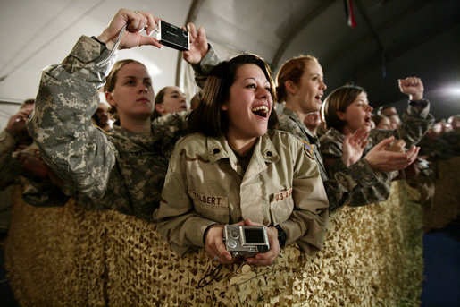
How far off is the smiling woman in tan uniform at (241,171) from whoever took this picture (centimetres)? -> 73.4 centimetres.
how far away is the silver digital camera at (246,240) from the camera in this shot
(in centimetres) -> Maybe 56.3 centimetres.
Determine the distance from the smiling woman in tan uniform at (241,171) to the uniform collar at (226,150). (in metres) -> 0.070 metres
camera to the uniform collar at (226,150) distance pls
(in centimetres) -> The uniform collar at (226,150) sits about 73.5 centimetres away.
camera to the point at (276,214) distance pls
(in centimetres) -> I'd estimate 70.8 centimetres.
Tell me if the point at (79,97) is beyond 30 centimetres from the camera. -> yes
